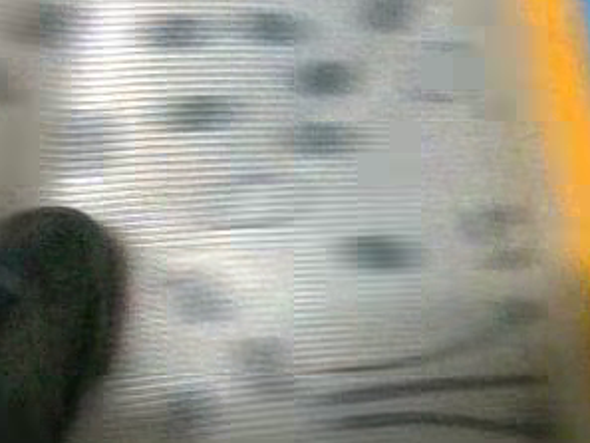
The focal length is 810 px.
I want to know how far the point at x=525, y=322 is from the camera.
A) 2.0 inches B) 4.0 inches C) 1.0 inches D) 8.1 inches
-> B
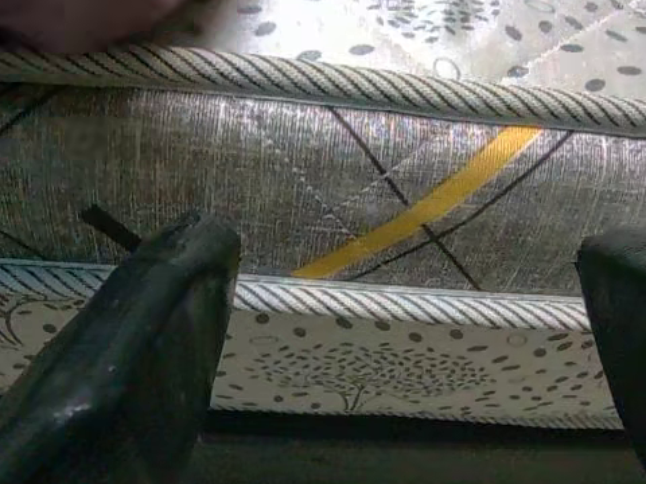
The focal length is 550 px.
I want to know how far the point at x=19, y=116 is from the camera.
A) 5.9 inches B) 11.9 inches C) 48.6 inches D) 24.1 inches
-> A
